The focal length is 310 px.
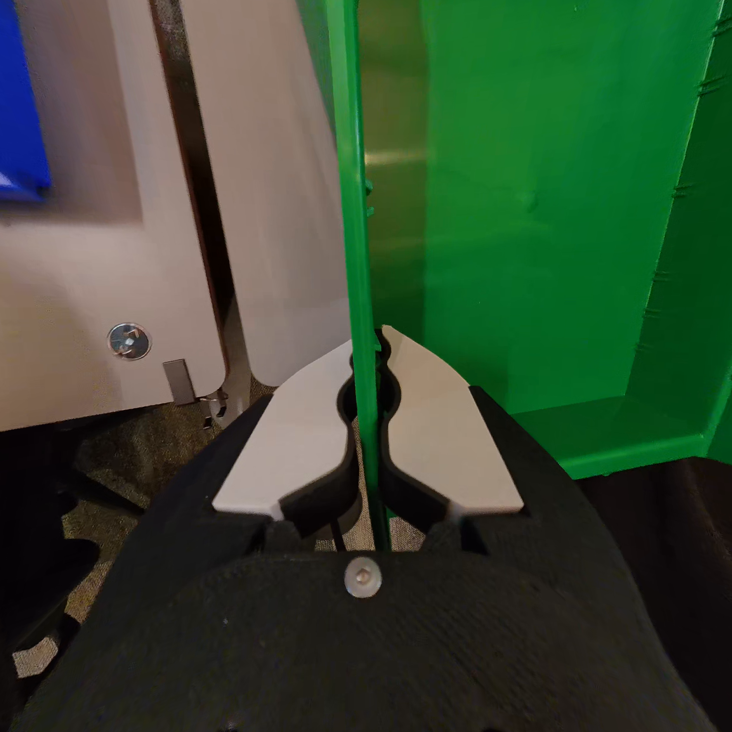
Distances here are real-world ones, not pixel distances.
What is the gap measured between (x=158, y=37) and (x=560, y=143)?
337 millimetres

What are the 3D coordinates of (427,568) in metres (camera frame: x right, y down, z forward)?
(0.010, 0.033, 0.051)

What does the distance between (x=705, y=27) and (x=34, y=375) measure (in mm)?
502

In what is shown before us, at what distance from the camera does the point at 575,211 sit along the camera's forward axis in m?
0.160

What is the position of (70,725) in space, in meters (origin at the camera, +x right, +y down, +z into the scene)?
(-0.035, 0.043, 0.038)

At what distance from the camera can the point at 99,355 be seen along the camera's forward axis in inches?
11.32

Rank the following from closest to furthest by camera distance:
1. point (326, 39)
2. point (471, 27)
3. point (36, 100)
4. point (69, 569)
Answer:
point (471, 27), point (326, 39), point (36, 100), point (69, 569)

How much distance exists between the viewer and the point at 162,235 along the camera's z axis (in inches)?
11.22

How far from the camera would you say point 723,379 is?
0.170 m

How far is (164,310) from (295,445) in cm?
28.6

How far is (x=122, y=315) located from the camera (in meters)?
0.287

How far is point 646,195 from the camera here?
166 millimetres

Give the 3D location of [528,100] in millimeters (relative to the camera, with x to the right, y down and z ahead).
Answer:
(73, -120, 140)

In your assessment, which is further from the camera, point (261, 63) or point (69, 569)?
point (69, 569)

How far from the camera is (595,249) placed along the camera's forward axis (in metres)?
0.170

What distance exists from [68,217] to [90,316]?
84mm

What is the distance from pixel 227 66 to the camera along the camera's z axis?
271 millimetres

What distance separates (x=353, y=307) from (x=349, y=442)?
3.5 cm

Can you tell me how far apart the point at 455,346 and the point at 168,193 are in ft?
0.947

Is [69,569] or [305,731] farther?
[69,569]

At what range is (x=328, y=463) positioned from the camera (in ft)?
0.239

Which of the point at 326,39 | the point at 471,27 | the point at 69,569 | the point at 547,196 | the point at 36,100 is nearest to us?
the point at 471,27

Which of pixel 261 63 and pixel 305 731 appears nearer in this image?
pixel 305 731
